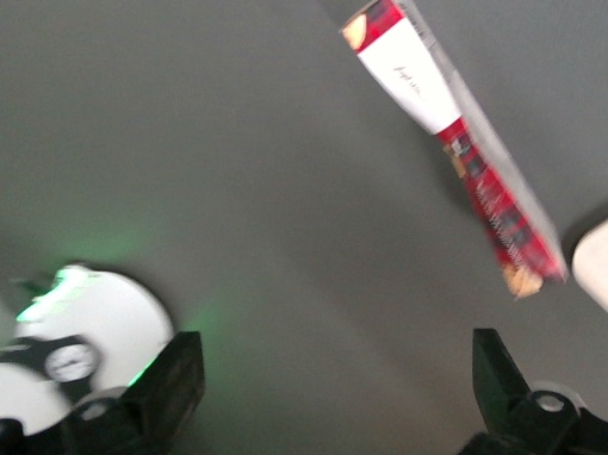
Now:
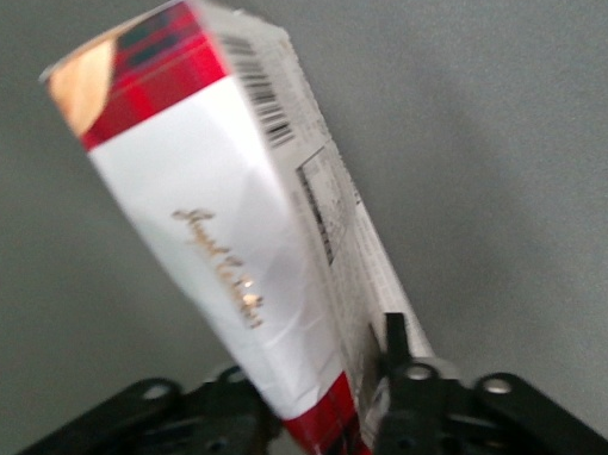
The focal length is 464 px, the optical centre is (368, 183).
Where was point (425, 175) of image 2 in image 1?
[476, 54]
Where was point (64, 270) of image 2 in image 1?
[311, 125]
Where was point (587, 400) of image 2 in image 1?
[573, 162]
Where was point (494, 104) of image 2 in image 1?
[506, 14]
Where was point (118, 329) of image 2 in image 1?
[337, 151]
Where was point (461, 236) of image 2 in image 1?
[498, 83]
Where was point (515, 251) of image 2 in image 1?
[526, 87]
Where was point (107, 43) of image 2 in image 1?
[362, 15]
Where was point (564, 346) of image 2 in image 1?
[557, 133]
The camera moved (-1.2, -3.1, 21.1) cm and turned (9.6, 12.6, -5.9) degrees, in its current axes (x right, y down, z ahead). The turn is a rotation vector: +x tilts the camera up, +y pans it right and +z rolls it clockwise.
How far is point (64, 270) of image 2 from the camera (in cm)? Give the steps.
In image 1: (311, 125)
Lens distortion: small
With the camera's turn undone = (311, 125) rotated by (-9.6, -12.6, 5.9) degrees = (206, 191)
Parallax in x = 206 - 64 = 142 px
Pixels from centre = 206 - 368 = -162 px
Depth = (focal length * move right - pixels from centre * move ahead) / parallax = (464 * (-1.2) - (-162) * 21.1) / 142 = (-556.8 - (-3418.2)) / 142 = 2861.4 / 142 = 20.2 cm
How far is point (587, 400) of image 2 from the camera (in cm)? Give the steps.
In image 1: (573, 162)
Lens distortion: small
With the camera's turn undone = (573, 162) rotated by (-9.6, -12.6, 5.9) degrees = (459, 254)
Parallax in y = 254 - 400 = -146 px
Pixels from centre = 254 - 183 = 71 px
Depth = (focal length * move down - pixels from centre * move ahead) / parallax = (464 * (-3.1) - 71 * 21.1) / (-146) = (-1438.4 - 1498.1) / (-146) = -2936.5 / (-146) = 20.1 cm
